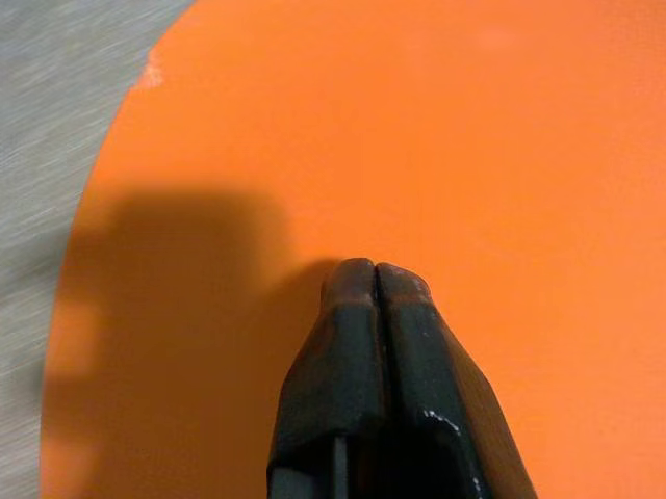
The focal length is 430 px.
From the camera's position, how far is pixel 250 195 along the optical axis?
117 millimetres

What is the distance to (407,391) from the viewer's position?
2.39 inches

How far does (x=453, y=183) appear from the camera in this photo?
0.376 feet

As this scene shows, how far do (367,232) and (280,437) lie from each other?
0.063 m

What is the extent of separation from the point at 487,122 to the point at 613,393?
7.6cm

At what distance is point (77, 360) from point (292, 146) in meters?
0.080

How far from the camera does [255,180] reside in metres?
0.118

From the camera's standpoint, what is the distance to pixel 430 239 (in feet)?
0.364

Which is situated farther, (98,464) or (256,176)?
(256,176)

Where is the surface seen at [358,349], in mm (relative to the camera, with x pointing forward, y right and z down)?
(65, 3, 15)

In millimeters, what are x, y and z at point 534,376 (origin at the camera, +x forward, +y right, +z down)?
(100, 47, 30)

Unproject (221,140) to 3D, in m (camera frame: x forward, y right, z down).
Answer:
(0.122, -0.034, -0.032)

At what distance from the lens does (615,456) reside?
9.3 cm

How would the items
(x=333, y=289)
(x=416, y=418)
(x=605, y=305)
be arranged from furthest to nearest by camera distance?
(x=605, y=305)
(x=333, y=289)
(x=416, y=418)

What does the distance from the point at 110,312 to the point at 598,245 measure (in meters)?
0.127

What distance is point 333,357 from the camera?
64 millimetres

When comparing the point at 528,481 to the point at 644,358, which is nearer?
the point at 528,481

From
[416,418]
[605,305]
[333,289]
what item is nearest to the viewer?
[416,418]

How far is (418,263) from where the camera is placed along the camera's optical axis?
0.109 meters

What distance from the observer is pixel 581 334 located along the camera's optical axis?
102 mm

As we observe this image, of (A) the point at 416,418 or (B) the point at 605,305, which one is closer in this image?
(A) the point at 416,418

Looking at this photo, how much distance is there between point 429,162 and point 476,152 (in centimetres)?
1.3
